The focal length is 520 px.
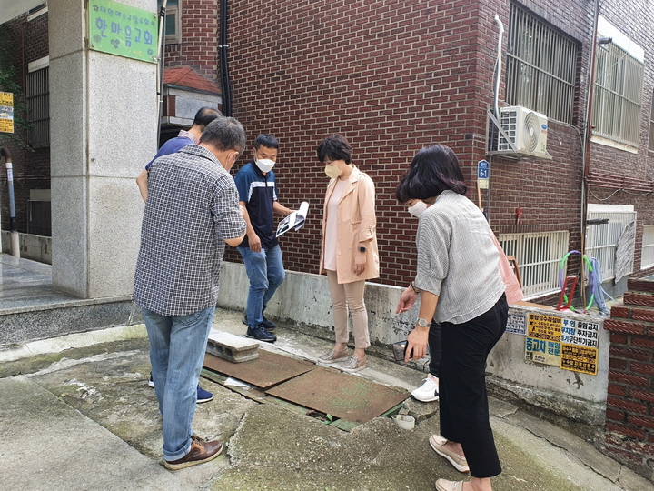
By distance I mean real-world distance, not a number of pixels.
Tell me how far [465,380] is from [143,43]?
4.76 metres

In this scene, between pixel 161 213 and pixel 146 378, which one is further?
pixel 146 378

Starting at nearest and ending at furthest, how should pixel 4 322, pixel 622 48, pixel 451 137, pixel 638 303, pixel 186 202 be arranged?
pixel 186 202
pixel 638 303
pixel 4 322
pixel 451 137
pixel 622 48

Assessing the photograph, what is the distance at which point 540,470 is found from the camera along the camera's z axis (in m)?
3.41

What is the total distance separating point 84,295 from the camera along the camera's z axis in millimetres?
5242

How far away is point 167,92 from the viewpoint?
24.9 feet

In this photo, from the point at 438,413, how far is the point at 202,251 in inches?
91.9

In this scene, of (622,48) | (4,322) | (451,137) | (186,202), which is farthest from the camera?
(622,48)

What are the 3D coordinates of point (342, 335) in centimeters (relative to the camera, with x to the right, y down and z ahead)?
(15, 85, 493)

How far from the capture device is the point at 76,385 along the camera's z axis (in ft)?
13.1

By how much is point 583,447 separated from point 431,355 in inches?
51.1

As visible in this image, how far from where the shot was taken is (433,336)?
3902 millimetres

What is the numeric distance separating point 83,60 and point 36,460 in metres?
3.84

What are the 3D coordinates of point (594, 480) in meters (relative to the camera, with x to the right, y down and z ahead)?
(1.80, 1.58, 3.50)

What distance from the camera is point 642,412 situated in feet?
12.1

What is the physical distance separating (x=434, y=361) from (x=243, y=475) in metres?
1.79

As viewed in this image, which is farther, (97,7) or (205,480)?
(97,7)

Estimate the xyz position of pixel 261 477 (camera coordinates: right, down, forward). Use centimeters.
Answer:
(-36, 127, 285)

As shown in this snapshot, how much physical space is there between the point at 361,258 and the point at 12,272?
5.16 m

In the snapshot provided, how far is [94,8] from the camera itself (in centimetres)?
518

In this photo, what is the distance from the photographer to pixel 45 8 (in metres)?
10.3

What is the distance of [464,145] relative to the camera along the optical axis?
5.97 m

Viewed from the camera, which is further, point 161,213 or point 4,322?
point 4,322
